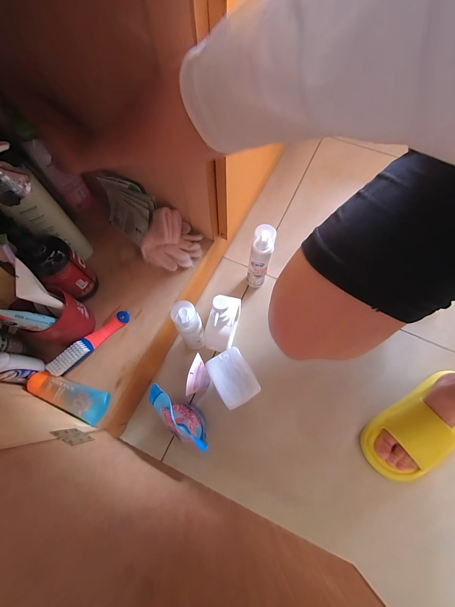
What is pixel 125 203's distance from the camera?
529mm

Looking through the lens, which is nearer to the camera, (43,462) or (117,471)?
(43,462)

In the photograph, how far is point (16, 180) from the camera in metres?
0.350

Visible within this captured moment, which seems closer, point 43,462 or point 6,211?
point 43,462

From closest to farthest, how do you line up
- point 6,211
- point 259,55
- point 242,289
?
point 259,55 → point 6,211 → point 242,289

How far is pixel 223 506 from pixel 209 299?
0.411 metres

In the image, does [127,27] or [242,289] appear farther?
[242,289]

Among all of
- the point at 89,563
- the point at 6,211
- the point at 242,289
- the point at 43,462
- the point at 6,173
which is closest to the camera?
the point at 89,563

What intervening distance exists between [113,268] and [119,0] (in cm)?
38.2

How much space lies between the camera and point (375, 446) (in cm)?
47.9

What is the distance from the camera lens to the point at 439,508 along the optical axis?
0.482 metres

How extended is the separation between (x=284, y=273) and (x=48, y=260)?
0.376 meters

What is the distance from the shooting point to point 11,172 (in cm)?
34.3

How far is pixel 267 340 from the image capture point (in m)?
0.597

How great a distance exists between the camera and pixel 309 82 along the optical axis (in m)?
0.155

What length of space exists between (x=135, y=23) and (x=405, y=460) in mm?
762

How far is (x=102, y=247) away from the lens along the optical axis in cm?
53.6

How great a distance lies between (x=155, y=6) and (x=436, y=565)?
908mm

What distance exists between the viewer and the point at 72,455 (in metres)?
0.281

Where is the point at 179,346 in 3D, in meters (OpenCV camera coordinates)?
(-0.110, 0.100, 0.563)

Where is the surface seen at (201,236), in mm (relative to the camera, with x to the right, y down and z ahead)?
(-56, -144, 531)

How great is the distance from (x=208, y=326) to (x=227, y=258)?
0.806 ft

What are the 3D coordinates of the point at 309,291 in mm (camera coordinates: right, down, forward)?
(119, -18, 357)
